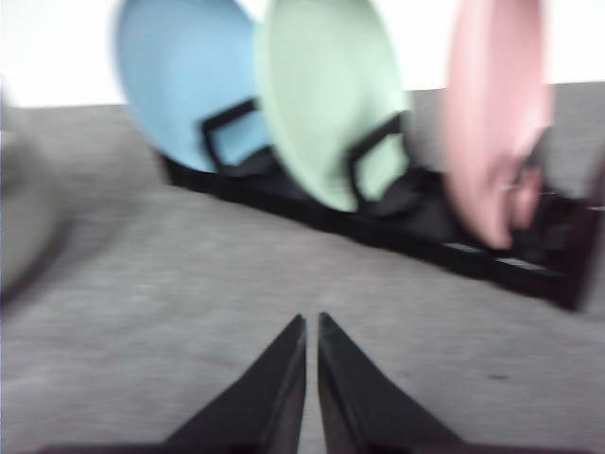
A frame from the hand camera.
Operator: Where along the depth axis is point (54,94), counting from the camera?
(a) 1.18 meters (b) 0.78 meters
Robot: b
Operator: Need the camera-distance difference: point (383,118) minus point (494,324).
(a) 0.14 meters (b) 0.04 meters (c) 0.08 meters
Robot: a
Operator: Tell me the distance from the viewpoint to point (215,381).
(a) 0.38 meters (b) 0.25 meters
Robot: b
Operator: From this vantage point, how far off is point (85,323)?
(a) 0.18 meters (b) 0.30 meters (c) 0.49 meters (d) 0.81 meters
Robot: b
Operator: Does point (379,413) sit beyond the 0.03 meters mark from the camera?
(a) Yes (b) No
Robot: a
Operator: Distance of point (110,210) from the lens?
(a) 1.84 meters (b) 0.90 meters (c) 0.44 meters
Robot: c
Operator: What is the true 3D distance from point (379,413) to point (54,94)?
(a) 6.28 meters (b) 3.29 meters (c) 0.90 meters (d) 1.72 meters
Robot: c
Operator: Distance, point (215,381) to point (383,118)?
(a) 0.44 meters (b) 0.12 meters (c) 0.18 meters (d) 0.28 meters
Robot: d
